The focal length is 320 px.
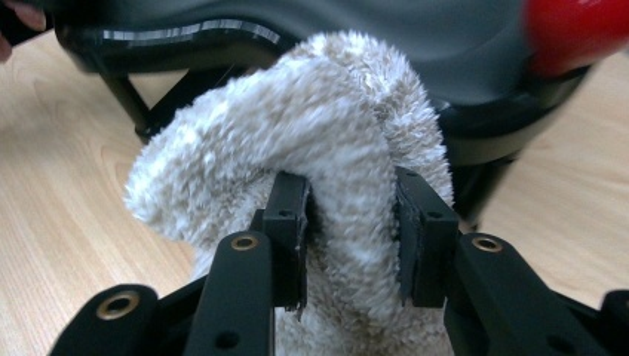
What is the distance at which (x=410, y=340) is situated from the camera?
91mm

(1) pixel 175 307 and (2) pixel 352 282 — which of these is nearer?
(1) pixel 175 307

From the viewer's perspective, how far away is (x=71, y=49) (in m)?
0.175

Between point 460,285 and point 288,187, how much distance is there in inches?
1.88

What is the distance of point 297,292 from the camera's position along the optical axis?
78mm

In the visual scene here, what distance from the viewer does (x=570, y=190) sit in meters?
0.211

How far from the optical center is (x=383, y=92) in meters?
0.092

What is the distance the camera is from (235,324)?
0.161 feet

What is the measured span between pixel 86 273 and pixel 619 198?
345 millimetres

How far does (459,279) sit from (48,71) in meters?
0.446

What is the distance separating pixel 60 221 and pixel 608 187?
0.378 m

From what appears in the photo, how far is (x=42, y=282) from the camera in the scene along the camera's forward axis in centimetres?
20.6

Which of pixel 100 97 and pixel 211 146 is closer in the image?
pixel 211 146

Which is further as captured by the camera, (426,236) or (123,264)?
(123,264)

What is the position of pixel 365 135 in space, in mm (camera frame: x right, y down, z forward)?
(14, -12, 90)

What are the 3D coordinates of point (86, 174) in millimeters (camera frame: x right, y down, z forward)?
(-182, -3, 256)

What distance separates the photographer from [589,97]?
10.13 inches
